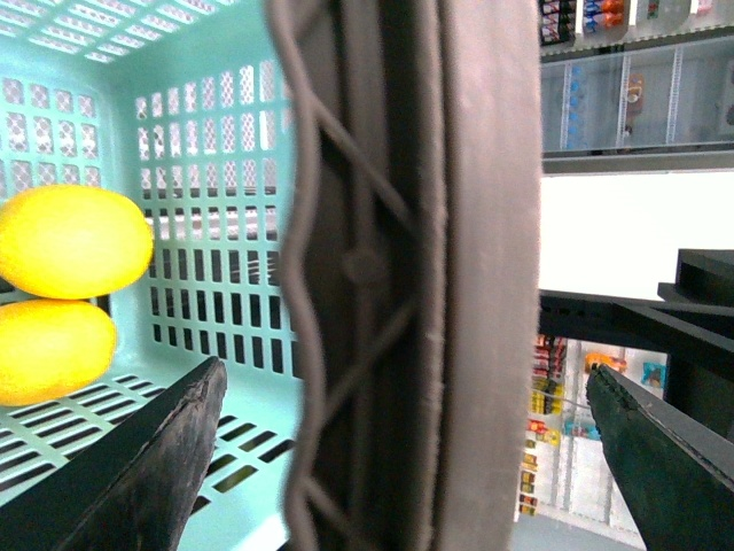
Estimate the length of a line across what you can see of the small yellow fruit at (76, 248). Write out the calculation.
True size ≈ 6.3 cm
Edge pixels: (76, 185), (76, 297)
Apparent size = 297 - 185 = 112 px
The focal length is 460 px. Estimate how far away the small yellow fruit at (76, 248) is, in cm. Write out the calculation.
Depth = focal length × true size / apparent size = 460 × 6.3 / 112 = 25.9 cm
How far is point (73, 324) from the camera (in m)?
0.256
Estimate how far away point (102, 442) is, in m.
0.072
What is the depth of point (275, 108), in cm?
26.7
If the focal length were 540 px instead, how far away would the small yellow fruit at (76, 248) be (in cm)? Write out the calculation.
Depth = focal length × true size / apparent size = 540 × 6.3 / 112 = 30.4 cm
